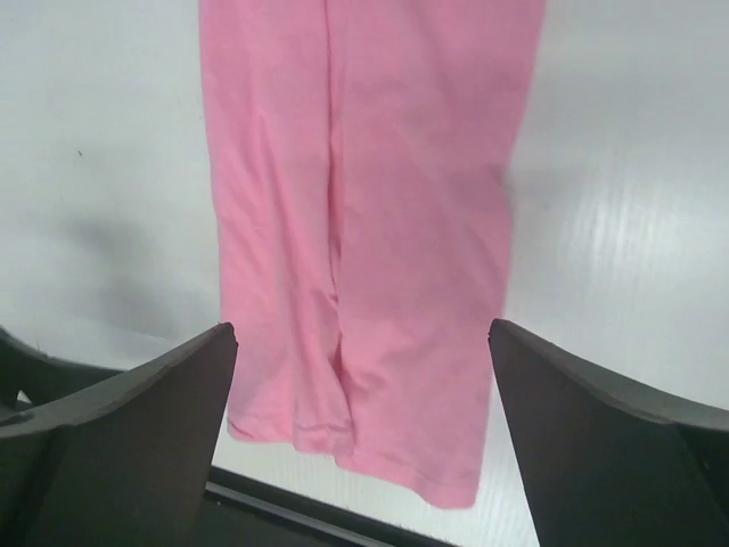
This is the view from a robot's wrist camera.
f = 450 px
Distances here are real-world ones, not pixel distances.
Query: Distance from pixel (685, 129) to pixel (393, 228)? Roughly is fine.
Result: 0.18 metres.
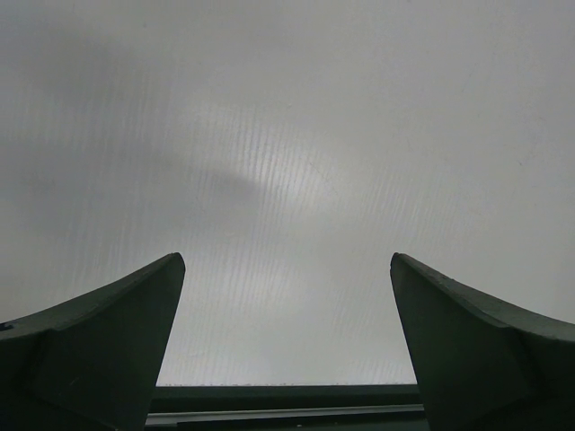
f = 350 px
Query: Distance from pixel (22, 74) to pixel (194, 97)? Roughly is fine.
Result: 0.09 metres.
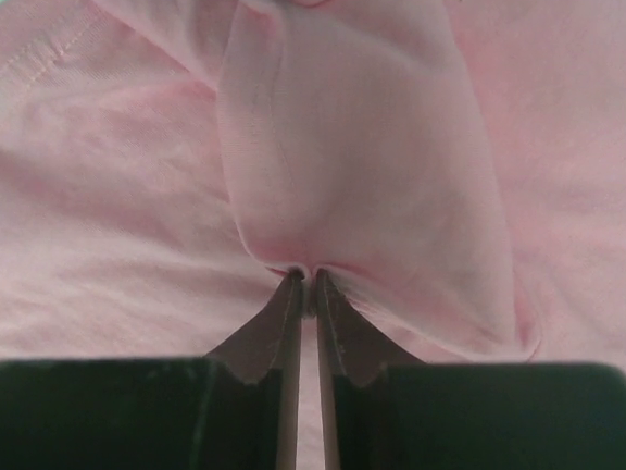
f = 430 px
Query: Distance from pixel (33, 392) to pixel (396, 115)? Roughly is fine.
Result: 0.13 metres.
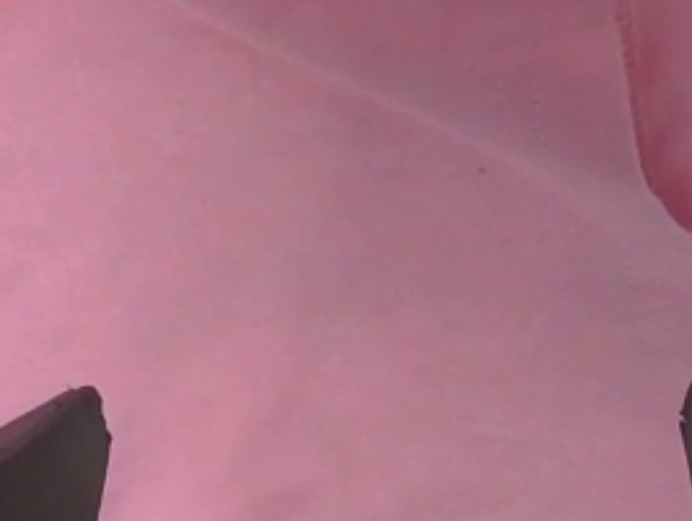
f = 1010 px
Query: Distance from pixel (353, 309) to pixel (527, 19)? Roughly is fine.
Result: 0.08 metres.
